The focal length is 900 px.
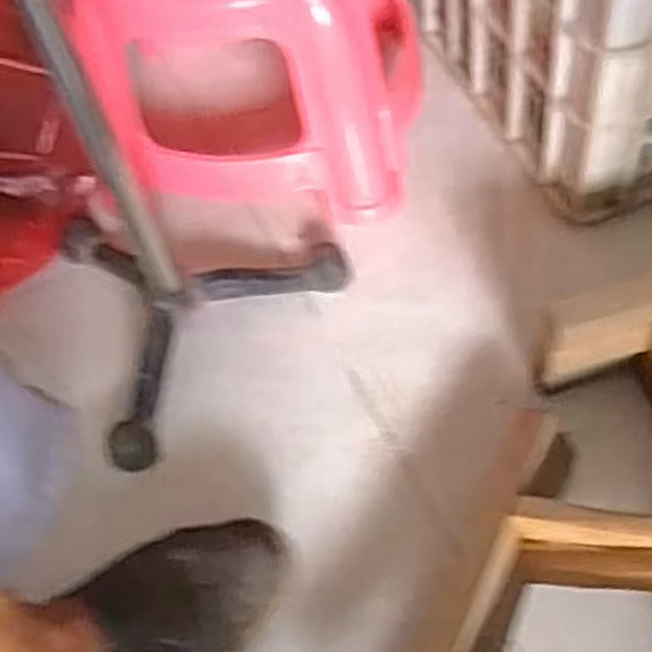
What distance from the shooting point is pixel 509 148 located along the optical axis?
35.12 inches

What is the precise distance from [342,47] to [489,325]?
265 mm

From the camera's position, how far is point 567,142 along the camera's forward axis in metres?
0.801

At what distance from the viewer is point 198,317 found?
79.1 cm

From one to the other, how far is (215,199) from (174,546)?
1.114 feet

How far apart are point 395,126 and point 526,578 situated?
447 mm

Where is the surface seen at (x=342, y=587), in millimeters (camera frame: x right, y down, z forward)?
(13, 192, 639)

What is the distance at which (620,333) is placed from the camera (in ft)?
2.062

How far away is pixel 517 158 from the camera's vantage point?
2.903 feet

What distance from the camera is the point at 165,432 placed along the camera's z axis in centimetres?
73.3

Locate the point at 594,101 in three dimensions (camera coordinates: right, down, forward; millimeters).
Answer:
(217, -178, 725)

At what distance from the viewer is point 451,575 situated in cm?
62.1

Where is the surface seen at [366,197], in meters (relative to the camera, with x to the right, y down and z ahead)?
(0.041, -0.117, 0.856)

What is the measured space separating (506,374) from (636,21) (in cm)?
28.4

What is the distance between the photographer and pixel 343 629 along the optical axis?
0.621 m

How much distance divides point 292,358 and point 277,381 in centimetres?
2.6

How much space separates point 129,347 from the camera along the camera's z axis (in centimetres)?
77.4
